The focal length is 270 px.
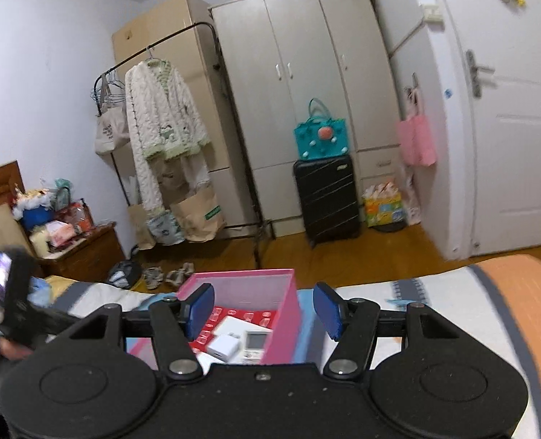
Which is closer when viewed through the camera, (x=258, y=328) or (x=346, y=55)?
(x=258, y=328)

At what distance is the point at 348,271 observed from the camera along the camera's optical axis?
4.462 feet

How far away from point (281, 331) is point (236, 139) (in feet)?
5.684

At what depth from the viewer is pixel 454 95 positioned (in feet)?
2.953

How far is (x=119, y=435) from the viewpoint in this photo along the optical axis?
31 mm

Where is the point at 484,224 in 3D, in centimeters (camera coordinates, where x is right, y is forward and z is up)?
(109.9, 106.3, -1.5)

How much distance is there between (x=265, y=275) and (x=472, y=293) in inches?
15.99

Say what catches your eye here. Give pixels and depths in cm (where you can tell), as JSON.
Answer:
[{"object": "nightstand", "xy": [81, 253], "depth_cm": 106.4}, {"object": "clothes rack", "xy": [181, 31], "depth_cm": 145.7}, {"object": "remote", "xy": [256, 342], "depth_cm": 39.2}, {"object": "white door", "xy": [501, 141]}, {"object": "plug", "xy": [225, 347], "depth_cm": 39.8}, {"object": "black suitcase", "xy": [327, 199], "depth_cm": 157.6}]

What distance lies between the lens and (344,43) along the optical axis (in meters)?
1.427

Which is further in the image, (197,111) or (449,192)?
(197,111)

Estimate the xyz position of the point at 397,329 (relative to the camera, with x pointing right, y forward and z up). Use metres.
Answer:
(0.046, 0.083, -0.039)

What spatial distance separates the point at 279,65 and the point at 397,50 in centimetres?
75.8

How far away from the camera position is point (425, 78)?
104.3cm

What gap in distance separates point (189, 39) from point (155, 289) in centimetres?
170.5

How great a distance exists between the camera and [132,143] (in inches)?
51.36

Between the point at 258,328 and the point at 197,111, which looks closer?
the point at 258,328

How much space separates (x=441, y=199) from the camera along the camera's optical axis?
1.202 metres

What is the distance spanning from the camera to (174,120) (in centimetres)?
145.4
